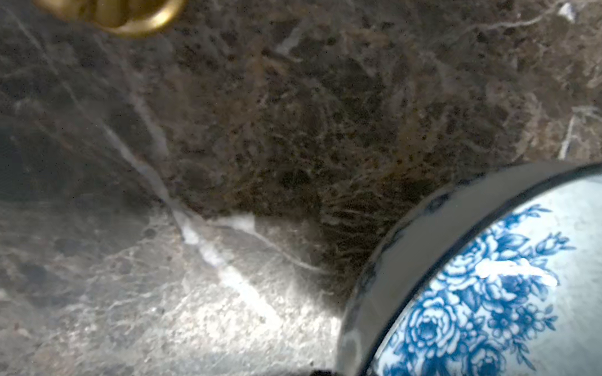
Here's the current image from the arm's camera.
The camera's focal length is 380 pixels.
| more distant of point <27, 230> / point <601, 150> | Point <601, 150> |
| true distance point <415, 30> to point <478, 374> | 11.9 centimeters |
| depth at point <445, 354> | 13.5 centimeters |
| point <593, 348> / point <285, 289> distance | 11.4 centimeters |
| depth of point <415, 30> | 12.3 centimeters |
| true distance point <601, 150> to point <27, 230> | 21.6 centimeters |
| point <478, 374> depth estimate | 13.6 centimeters |
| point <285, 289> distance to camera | 13.9 centimeters |
